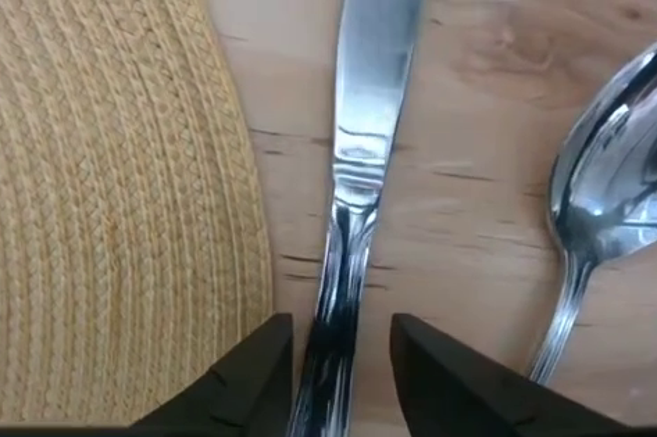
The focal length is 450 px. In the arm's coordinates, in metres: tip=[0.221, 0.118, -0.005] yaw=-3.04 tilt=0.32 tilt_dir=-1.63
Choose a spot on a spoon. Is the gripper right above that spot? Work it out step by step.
Spoon: pixel (652, 144)
Where the gripper would land: (340, 326)
Error right in the picture: about 0.071 m
Error up in the picture: about 0.044 m
Picture right, in the arm's axes = (cos(yaw), sin(yaw)) = (cos(-3.04), sin(-3.04)) = (-0.995, -0.101)
Picture up, in the arm's axes = (-sin(yaw), cos(yaw)) = (0.101, -0.995)
Move = error right * picture right + error up * picture up = 0.071 * (-0.995, -0.101) + 0.044 * (0.101, -0.995) = (-0.066, -0.051) m
New position = tip + move = (0.221, 0.118) + (-0.066, -0.051) = (0.155, 0.067) m
Distance to move = sqrt((-0.066)^2 + (-0.051)^2) = 0.083 m
Lined up (within 0.02 m)? 0.083 >= 0.02, so no
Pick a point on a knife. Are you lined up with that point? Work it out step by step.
Knife: pixel (381, 21)
Where the gripper would land: (340, 326)
Error right in the picture: about 0.011 m
Error up in the picture: about 0.077 m
Picture right, in the arm's axes = (cos(yaw), sin(yaw)) = (cos(-3.04), sin(-3.04)) = (-0.995, -0.101)
Picture up, in the arm's axes = (-sin(yaw), cos(yaw)) = (0.101, -0.995)
Move = error right * picture right + error up * picture up = 0.011 * (-0.995, -0.101) + 0.077 * (0.101, -0.995) = (-0.003, -0.078) m
New position = tip + move = (0.221, 0.118) + (-0.003, -0.078) = (0.218, 0.040) m
Distance to move = sqrt((-0.003)^2 + (-0.078)^2) = 0.078 m
Lined up (within 0.02 m)? 0.078 >= 0.02, so no
